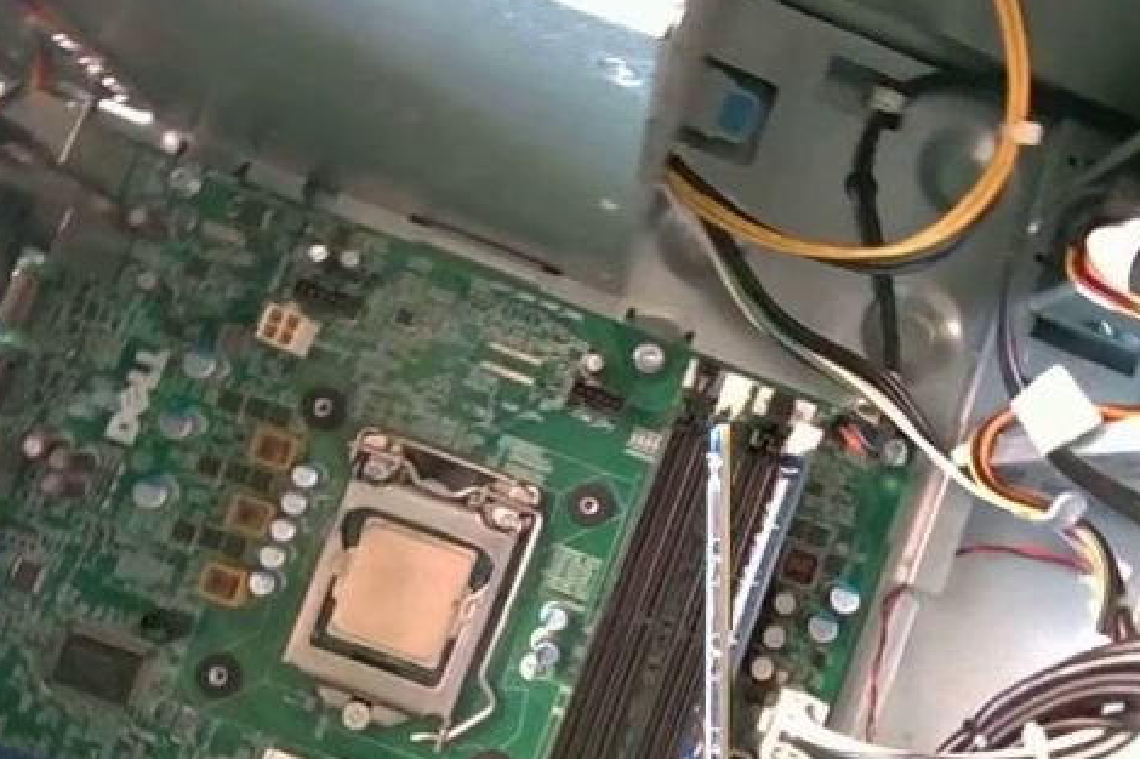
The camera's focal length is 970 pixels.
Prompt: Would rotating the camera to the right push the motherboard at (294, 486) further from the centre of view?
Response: yes

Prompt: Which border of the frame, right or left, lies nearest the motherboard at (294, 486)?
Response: left

